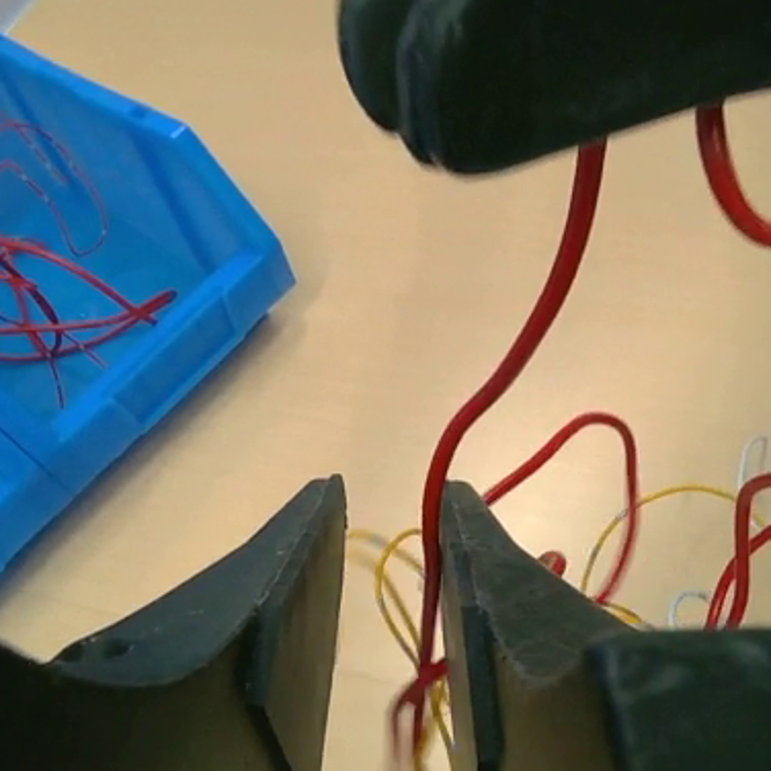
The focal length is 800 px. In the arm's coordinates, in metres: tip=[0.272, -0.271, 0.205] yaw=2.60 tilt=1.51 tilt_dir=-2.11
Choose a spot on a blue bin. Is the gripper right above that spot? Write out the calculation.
Blue bin: pixel (189, 234)
Where the gripper would land: (494, 739)
Error right in the picture ≈ -0.143 m
Error up in the picture ≈ 0.252 m
Picture right, in the arm's axes = (cos(yaw), sin(yaw)) = (cos(2.60), sin(2.60)) = (-0.857, 0.516)
Picture up, in the arm's axes = (-sin(yaw), cos(yaw)) = (-0.516, -0.857)
Move = error right × picture right + error up × picture up = -0.143 × (-0.857, 0.516) + 0.252 × (-0.516, -0.857) = (-0.007, -0.290) m
Target = tip + move = (0.272, -0.271) + (-0.007, -0.290) = (0.265, -0.561) m
Distance to move = √((-0.007)² + (-0.290)²) = 0.290 m
Lined up (within 0.02 m)? 0.290 ≥ 0.02, so no
